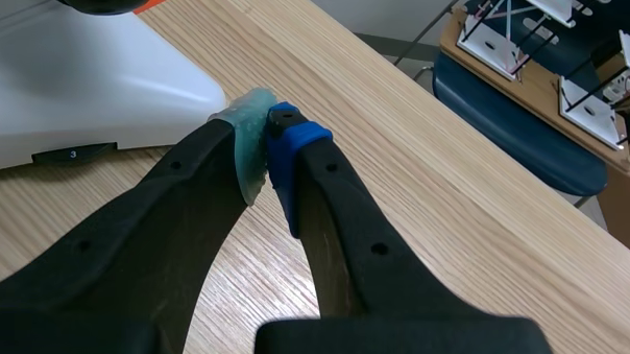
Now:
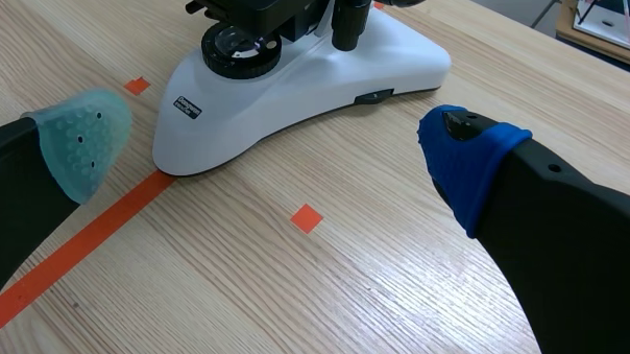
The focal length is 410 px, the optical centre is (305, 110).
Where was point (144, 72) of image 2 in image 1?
out of view
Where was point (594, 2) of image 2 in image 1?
[481, 20]
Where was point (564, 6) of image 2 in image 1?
[454, 19]
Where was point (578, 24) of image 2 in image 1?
[462, 41]
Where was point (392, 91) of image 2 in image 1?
[115, 146]
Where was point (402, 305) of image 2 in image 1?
out of view
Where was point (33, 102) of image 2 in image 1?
out of view
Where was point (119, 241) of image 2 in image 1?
out of view
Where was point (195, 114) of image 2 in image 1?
out of view
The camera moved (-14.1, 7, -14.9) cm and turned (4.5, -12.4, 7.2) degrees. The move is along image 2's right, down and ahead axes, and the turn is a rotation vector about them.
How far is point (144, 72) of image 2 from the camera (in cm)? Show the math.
Same point in image 1: out of view, so can't triangulate
Depth ≈ 41.6 cm
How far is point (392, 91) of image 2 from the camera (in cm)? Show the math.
Same point in image 1: (115, 146)
Lens distortion: small
Corrected for the turn = (115, 146) rotated by (-4.5, 12.4, -7.2) degrees = (220, 192)
Disparity in x = 220 - 392 = -172 px
Pixels from centre = 220 - 305 = -85 px
Depth = (focal length × move right - pixels from centre × move ahead) / disparity = (410 × (-14.1) - (-85) × (-14.9)) / (-172) = (-5781 - 1266.5) / (-172) = -7047.5 / (-172) = 41.0 cm
